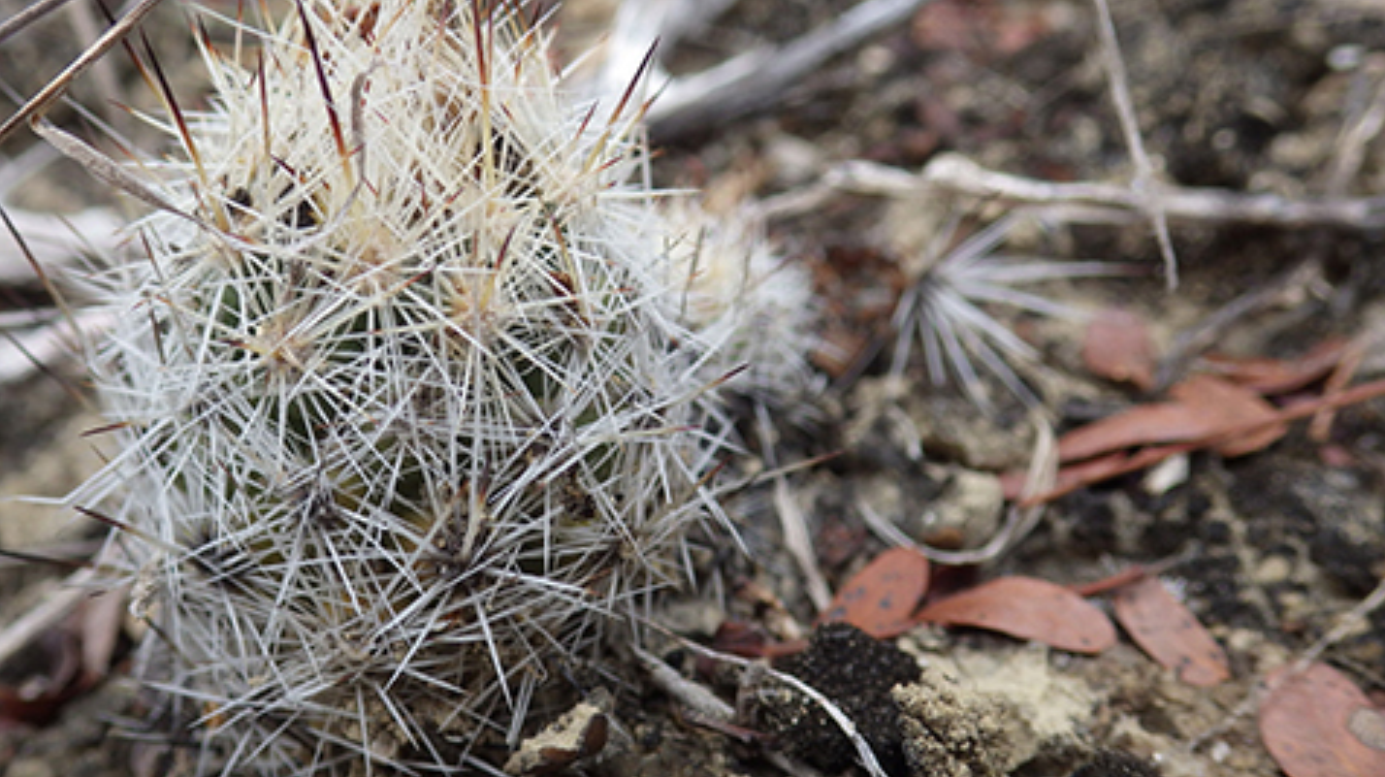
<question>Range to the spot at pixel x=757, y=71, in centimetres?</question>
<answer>approx. 19.9 cm</answer>
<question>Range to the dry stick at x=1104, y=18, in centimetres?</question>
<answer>approx. 13.9 cm</answer>
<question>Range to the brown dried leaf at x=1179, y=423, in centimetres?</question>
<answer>approx. 15.2 cm</answer>
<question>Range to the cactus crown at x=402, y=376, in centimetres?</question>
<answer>approx. 11.4 cm</answer>
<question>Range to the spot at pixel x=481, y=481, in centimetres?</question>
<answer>approx. 11.6 cm</answer>
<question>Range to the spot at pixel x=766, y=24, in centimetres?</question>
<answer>approx. 21.1 cm</answer>
